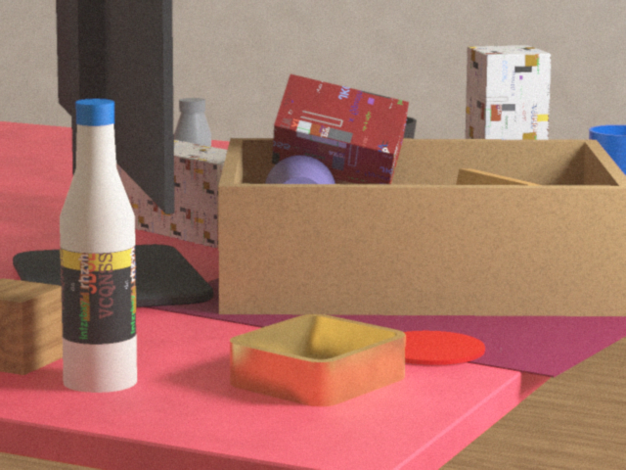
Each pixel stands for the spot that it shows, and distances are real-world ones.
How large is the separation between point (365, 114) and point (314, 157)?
0.225 feet

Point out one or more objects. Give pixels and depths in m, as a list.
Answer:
- cube (29, 325): 1.627 m
- tray (317, 376): 1.542 m

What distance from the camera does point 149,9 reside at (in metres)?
1.639

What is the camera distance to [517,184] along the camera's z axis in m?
1.840

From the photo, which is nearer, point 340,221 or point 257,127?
point 340,221

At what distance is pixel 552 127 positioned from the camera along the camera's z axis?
5141 millimetres

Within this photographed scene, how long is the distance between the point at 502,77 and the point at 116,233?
64.7cm

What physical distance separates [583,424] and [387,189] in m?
2.086

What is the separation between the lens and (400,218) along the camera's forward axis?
179.5cm

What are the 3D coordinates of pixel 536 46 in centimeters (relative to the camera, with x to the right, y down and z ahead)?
(57.9, -48.8, 509.3)

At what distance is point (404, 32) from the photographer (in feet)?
16.641

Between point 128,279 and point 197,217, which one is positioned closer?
point 128,279

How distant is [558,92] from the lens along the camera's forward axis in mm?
5122

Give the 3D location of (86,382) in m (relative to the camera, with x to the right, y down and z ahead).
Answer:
(-0.182, 0.118, 1.580)

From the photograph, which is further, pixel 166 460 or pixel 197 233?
pixel 197 233

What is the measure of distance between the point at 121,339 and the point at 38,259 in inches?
16.59

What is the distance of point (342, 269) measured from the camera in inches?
71.10

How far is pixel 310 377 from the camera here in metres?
1.544
